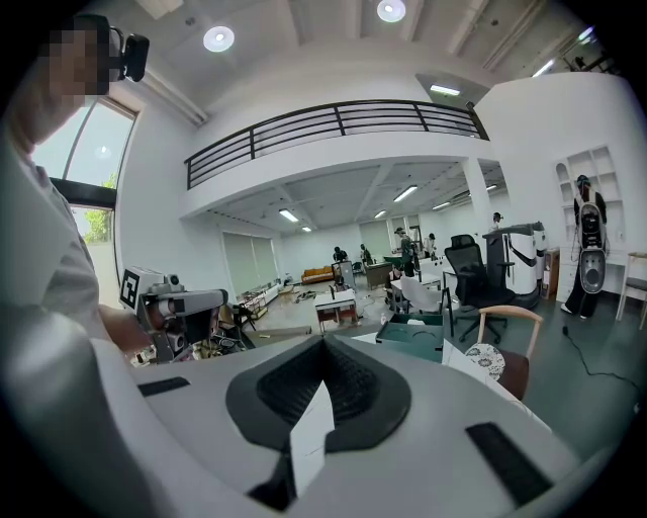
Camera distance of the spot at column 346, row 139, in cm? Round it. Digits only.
184
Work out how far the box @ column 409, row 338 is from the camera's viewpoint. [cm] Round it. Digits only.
48
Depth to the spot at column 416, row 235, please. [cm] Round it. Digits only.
505
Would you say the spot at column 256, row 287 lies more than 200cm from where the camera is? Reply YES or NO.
YES
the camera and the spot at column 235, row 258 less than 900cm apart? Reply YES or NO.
YES
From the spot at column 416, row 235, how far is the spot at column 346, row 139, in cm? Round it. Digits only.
447
